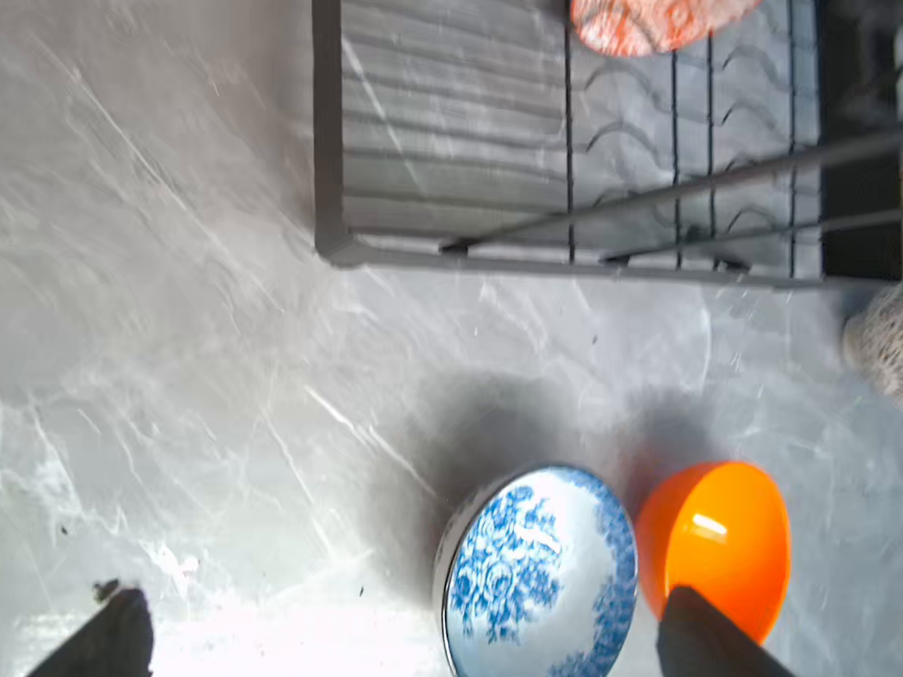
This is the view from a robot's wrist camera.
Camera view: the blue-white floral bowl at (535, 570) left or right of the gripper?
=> Right.
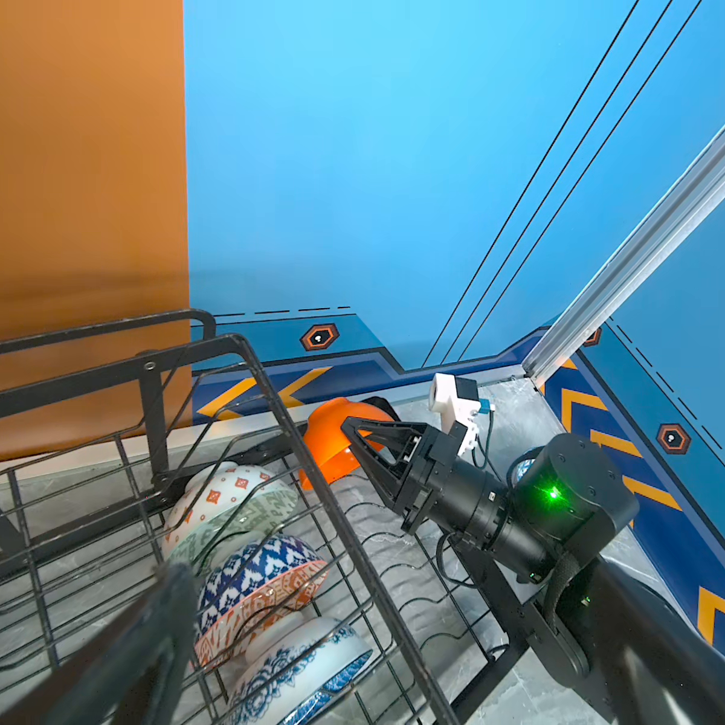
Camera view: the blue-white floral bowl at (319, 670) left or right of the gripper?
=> Left.
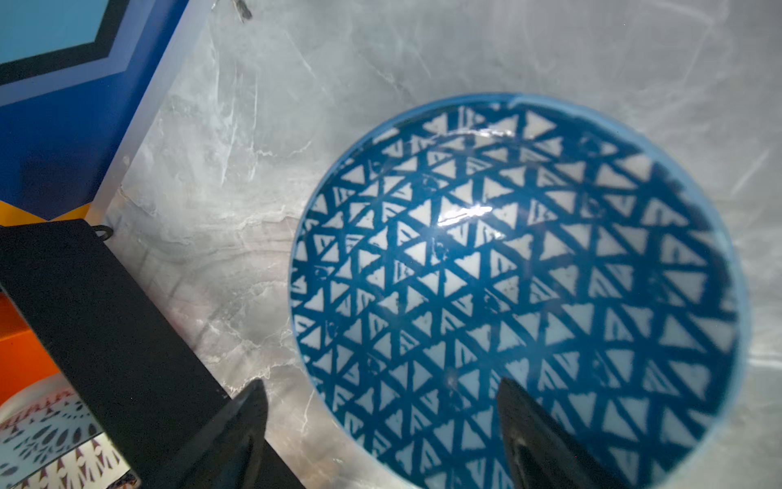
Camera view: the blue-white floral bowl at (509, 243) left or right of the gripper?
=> Right.
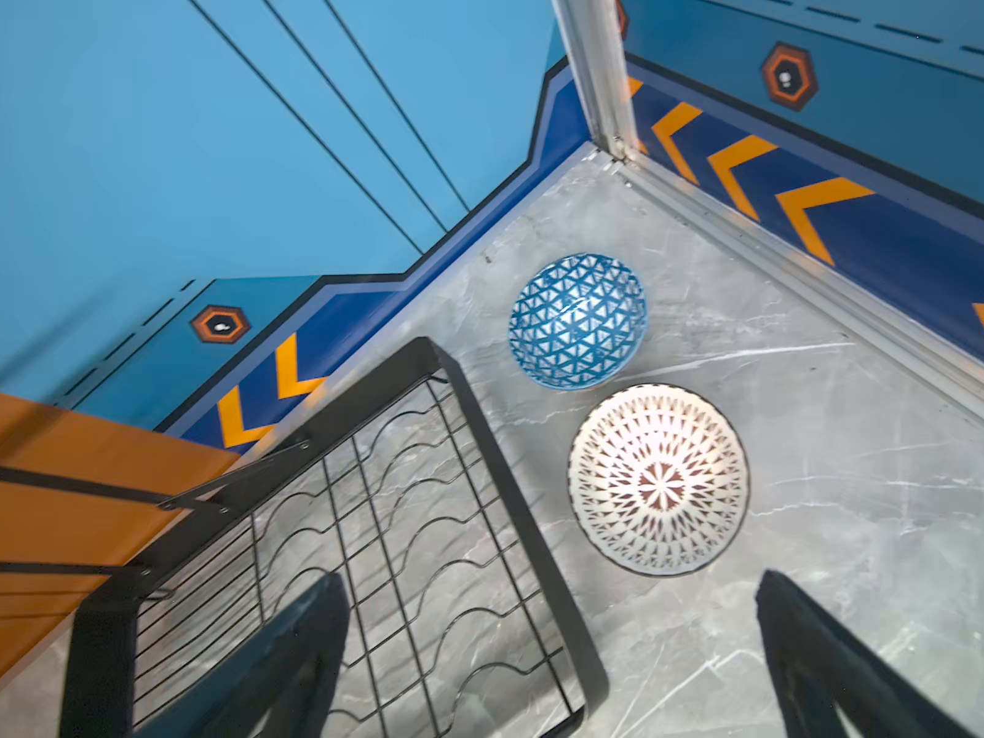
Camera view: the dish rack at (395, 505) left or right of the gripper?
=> Left.
